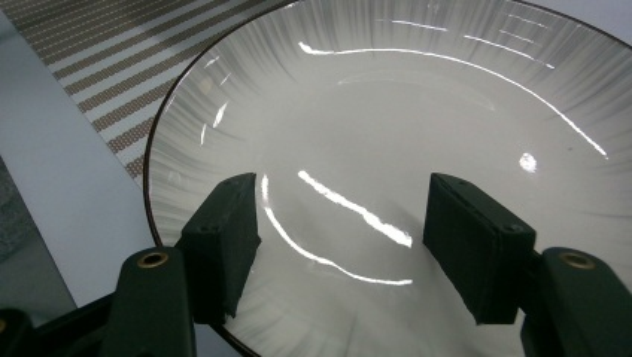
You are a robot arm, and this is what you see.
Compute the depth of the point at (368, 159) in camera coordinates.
around 13.7 centimetres

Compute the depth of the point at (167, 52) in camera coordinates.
around 21.6 centimetres

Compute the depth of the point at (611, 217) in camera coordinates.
around 10.3 centimetres

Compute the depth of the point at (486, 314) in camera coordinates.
around 6.8 centimetres

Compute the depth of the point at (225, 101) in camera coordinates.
around 14.2 centimetres

